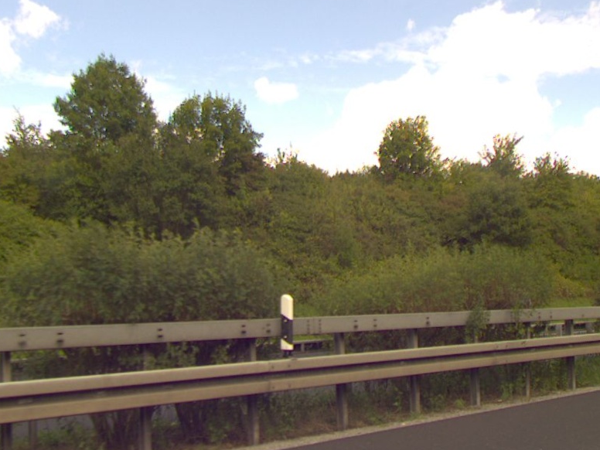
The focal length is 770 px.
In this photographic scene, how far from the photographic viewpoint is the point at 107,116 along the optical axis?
1516 inches

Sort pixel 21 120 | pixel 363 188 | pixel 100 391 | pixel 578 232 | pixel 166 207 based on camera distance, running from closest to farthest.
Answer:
1. pixel 100 391
2. pixel 166 207
3. pixel 21 120
4. pixel 363 188
5. pixel 578 232

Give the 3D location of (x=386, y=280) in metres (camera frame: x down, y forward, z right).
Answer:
(0.70, 9.99, 1.12)

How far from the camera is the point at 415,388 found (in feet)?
32.2

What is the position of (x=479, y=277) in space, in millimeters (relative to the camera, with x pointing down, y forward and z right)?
(755, 11297, 2608)

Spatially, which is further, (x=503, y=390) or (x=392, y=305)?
(x=503, y=390)

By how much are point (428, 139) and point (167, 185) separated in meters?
26.4

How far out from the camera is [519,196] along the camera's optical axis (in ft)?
159

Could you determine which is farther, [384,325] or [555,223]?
[555,223]

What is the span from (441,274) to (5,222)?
89.1ft

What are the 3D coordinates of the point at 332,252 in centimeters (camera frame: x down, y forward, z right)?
(143, 4118, 174)

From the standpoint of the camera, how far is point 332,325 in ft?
28.1

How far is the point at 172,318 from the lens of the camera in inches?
297

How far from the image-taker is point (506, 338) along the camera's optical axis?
1045cm

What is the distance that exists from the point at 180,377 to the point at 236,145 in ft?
118

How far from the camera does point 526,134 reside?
60.5 meters

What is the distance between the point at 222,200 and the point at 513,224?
18082mm

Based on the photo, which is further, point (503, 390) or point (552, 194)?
point (552, 194)

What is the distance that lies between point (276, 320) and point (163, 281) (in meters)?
1.43

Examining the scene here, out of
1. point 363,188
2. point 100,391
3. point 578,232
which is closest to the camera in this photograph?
point 100,391

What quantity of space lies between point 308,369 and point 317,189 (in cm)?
3811

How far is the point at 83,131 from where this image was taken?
38.6m

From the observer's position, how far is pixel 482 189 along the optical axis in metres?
48.4
